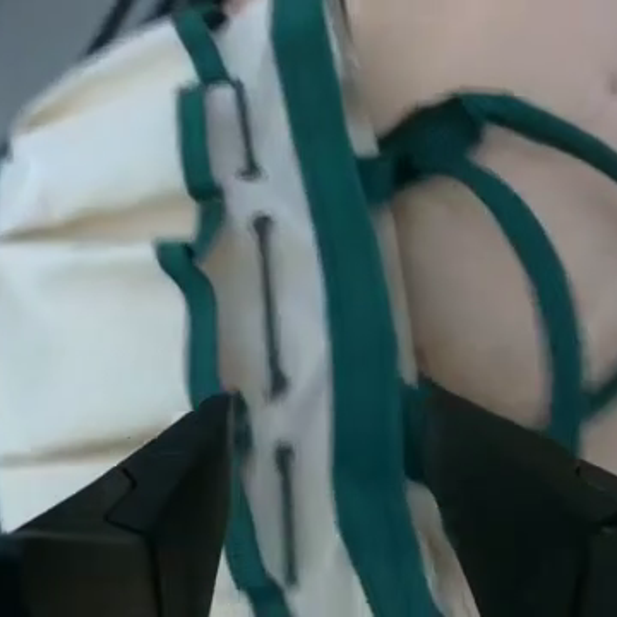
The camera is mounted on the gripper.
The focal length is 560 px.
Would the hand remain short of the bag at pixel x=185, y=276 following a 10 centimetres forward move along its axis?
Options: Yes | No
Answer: No
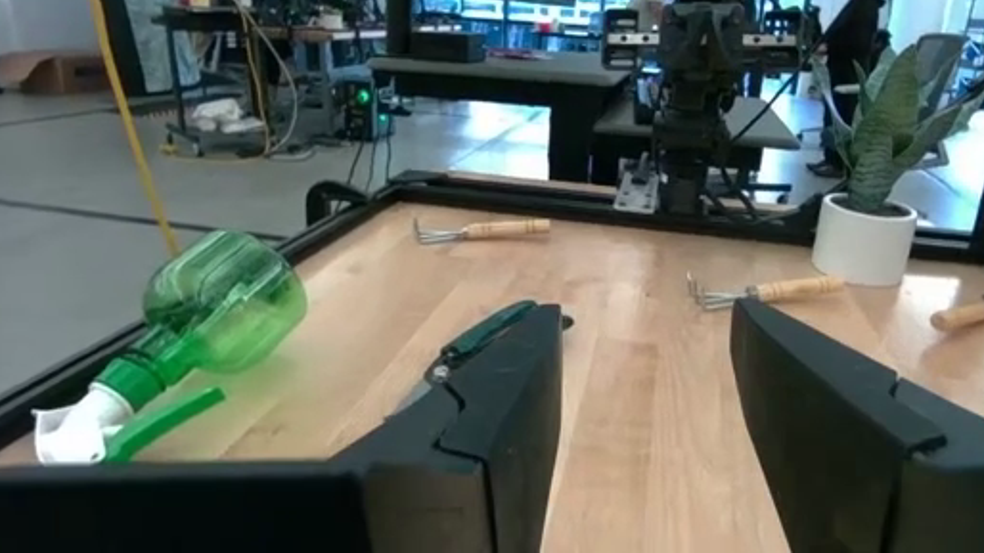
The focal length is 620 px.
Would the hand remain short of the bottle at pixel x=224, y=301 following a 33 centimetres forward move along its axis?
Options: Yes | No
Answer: No
